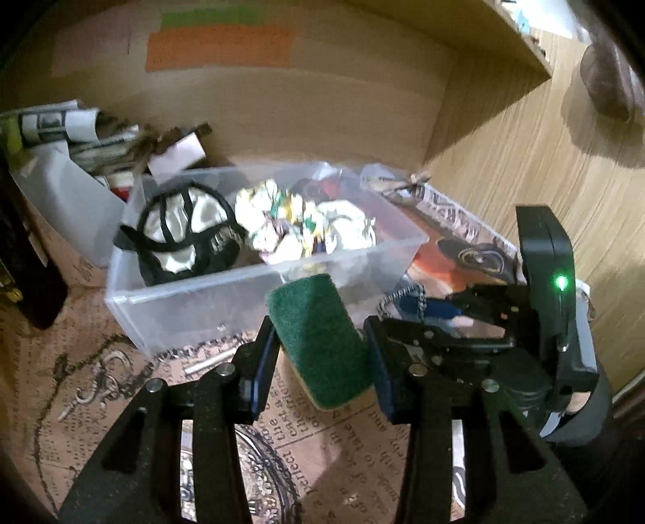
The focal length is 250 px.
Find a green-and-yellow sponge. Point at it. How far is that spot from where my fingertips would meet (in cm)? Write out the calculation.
Where the fingertips would meet: pixel (321, 327), depth ≈ 13.1 cm
Green-and-yellow sponge: pixel (319, 339), depth ≈ 10.0 cm
Forward = object depth - fingertip depth = 10.0 - 13.1 = -3.1 cm
Right of the fingertips ≈ -0.1 cm
Down from the fingertips ≈ -0.3 cm
Straight-line distance = √(forward² + right² + down²) = √((-3.1)² + (-0.1)² + (-0.3)²) = 3.1 cm
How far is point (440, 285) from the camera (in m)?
0.269
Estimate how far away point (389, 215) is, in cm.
25.7
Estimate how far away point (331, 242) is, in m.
0.207
